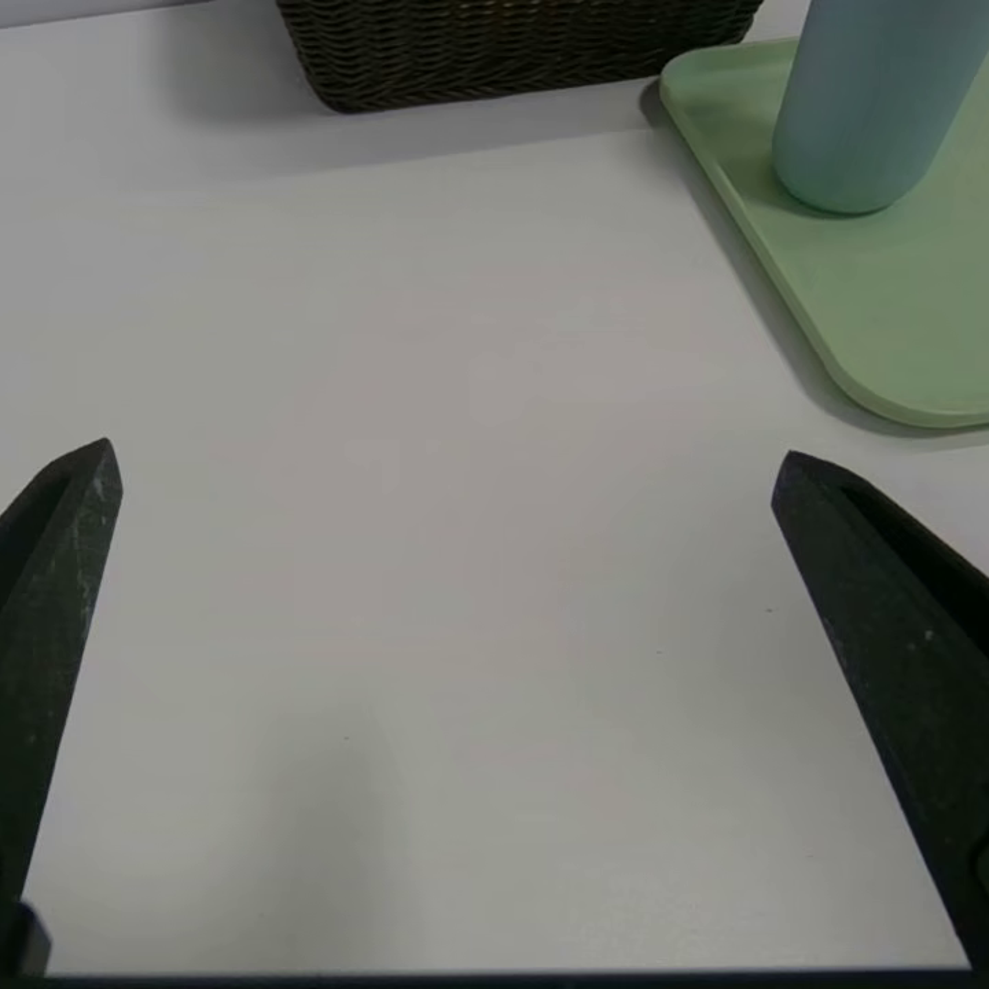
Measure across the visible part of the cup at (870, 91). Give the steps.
Physical size ≈ 6.7 cm
Opposite edges: (791, 67), (955, 117)
Size in pixels = sqrt((955 - 791)^2 + (117 - 67)^2) = 171 px
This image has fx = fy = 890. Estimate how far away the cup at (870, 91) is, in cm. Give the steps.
Distance = focal length * physical size / size in pixels = 890 * 6.7 / 171 = 34.9 cm
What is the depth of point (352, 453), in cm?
33.4
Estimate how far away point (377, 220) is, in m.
0.421
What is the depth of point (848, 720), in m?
0.258
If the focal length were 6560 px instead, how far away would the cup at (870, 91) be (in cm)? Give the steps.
Distance = focal length * physical size / size in pixels = 6560 * 6.7 / 171 = 257.0 cm
